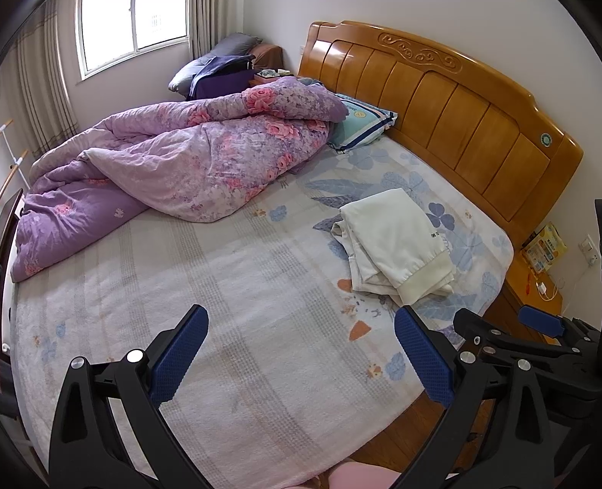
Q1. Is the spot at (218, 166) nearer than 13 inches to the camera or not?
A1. nope

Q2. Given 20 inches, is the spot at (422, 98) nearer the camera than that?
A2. nope

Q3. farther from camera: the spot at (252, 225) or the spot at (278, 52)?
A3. the spot at (278, 52)

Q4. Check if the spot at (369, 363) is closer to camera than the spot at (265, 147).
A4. yep

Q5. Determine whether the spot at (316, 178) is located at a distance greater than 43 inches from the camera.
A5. nope

